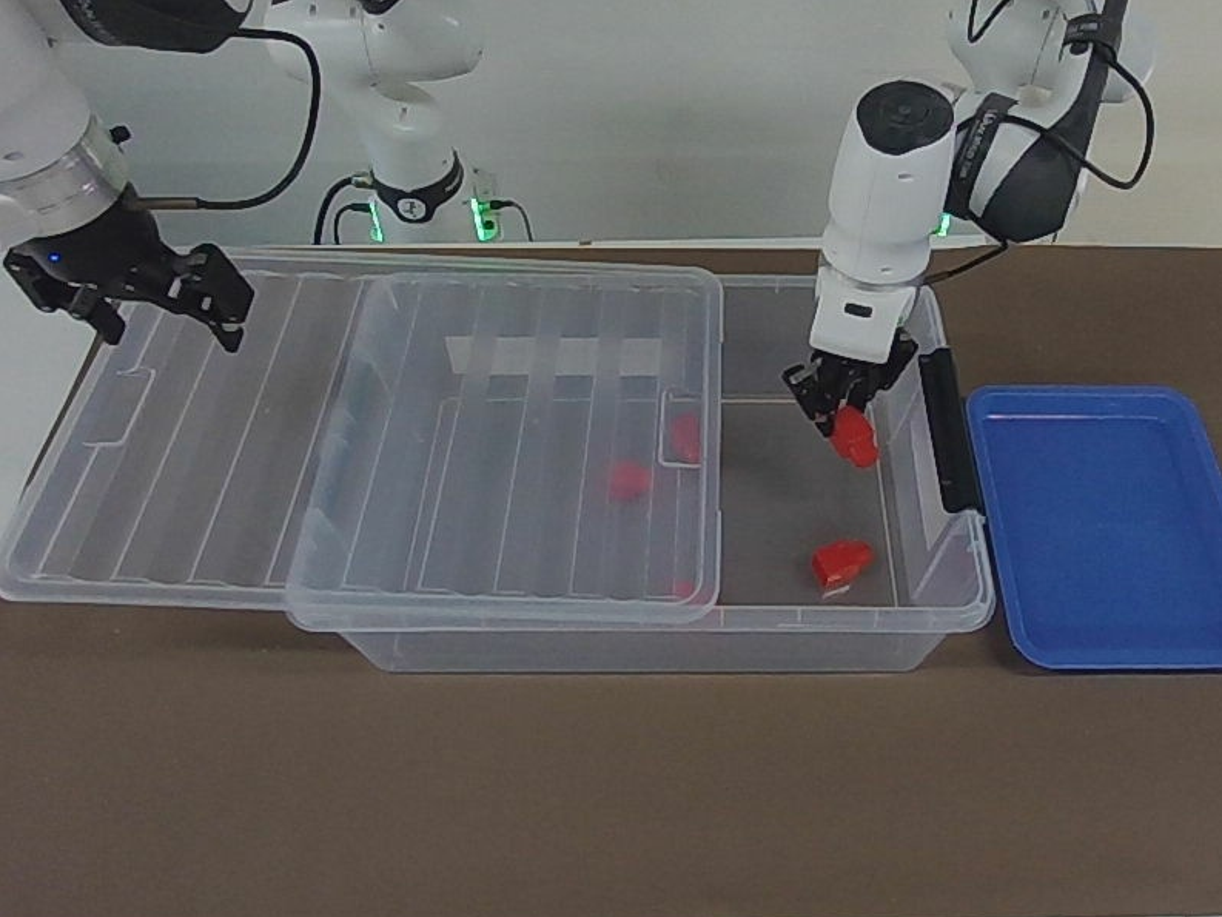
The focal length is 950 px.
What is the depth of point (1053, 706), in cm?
89.9
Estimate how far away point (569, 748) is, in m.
0.865
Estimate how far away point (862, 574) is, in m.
0.957
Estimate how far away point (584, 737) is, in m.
0.874
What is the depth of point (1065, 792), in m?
0.852
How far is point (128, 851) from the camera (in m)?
0.810
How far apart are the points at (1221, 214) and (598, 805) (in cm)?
191.8
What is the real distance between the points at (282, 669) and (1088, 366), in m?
0.945
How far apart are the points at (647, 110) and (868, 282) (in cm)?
119.4
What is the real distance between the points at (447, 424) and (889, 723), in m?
0.494
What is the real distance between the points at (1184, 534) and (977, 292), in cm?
38.9
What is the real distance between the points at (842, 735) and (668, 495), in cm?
28.4
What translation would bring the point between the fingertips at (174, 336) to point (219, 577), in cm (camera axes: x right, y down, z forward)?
2.1, 19.0, 2.7
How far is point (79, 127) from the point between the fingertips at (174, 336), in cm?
22.3
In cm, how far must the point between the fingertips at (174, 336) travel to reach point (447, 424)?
22.6
